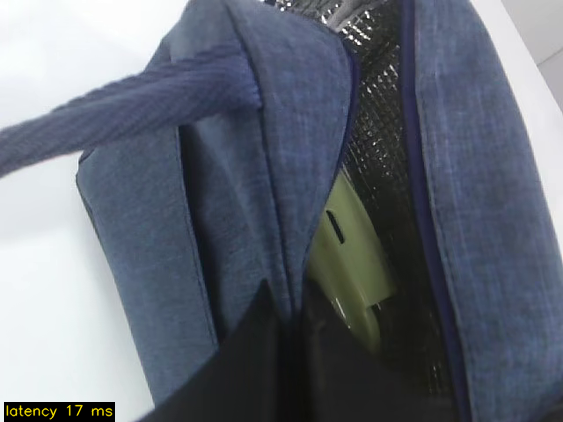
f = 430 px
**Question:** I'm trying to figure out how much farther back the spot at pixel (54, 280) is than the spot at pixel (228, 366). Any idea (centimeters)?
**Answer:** 14.6 cm

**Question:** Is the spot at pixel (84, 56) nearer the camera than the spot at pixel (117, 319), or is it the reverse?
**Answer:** the spot at pixel (117, 319)

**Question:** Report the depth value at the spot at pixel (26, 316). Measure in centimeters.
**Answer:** 21.2 cm

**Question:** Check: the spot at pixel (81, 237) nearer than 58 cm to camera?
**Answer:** yep

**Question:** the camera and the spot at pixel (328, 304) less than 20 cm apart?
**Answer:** yep

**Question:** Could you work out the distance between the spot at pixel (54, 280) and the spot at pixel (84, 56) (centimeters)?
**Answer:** 13.9 cm

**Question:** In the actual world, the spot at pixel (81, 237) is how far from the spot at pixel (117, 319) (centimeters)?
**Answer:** 4.8 cm

